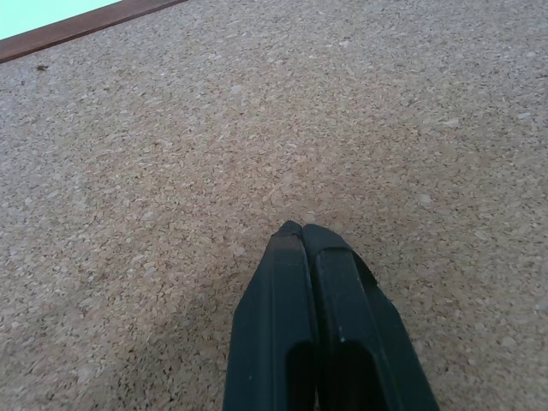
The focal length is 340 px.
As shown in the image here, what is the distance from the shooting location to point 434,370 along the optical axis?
8.1cm

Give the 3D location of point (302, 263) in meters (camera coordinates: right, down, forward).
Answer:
(0.006, 0.012, 0.074)

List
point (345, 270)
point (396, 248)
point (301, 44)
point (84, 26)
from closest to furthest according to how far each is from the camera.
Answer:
1. point (345, 270)
2. point (396, 248)
3. point (301, 44)
4. point (84, 26)

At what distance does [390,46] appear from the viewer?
0.470ft

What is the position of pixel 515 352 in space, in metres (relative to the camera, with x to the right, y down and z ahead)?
(0.059, 0.036, 0.082)

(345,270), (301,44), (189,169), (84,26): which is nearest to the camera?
(345,270)

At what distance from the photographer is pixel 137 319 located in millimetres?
95

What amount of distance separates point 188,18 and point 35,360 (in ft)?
0.53

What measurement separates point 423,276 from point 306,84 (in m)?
0.09

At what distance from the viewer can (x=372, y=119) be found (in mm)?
123

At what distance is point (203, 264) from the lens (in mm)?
101

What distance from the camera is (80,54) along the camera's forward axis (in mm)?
163

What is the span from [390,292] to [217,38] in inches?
5.34

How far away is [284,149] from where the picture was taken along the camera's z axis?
0.12 m

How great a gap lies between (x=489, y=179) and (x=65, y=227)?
0.459ft

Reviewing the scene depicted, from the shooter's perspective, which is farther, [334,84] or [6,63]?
[6,63]

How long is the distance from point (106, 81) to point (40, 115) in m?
0.03

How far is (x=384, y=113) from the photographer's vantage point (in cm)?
12.4

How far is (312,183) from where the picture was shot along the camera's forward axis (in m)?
0.11

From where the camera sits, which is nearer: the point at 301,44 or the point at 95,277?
the point at 95,277

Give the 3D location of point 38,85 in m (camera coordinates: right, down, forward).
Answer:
(-0.109, -0.057, 0.153)

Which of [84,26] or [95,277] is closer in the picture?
[95,277]

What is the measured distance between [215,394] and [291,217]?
5.3cm
